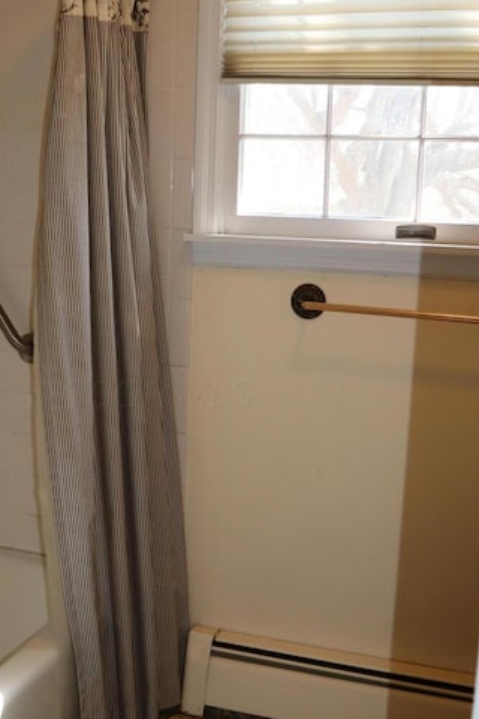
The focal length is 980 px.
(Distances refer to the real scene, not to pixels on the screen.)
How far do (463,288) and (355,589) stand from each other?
2.46 ft

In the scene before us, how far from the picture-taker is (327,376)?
2296mm

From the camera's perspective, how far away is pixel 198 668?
94.1 inches

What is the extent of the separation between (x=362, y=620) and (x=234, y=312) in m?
0.79

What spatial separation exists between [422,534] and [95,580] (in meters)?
0.75

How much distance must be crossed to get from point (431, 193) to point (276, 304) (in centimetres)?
42

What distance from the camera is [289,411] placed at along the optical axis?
234 centimetres

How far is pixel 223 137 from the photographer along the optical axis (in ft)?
7.65

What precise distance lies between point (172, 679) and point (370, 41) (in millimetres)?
1547

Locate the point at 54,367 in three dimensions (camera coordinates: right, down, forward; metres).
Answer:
(-0.38, 0.02, 2.00)

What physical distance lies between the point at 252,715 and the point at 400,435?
78cm

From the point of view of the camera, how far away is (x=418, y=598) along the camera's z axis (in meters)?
2.30

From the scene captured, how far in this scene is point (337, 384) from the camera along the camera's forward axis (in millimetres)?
2292

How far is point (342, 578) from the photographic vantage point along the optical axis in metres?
2.36

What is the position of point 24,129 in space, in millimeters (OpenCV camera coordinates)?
(-536, -572, 2434)

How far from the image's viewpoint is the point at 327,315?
2.28 meters

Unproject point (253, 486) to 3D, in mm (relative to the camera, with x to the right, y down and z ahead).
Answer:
(33, 308, 2389)

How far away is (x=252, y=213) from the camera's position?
7.74ft
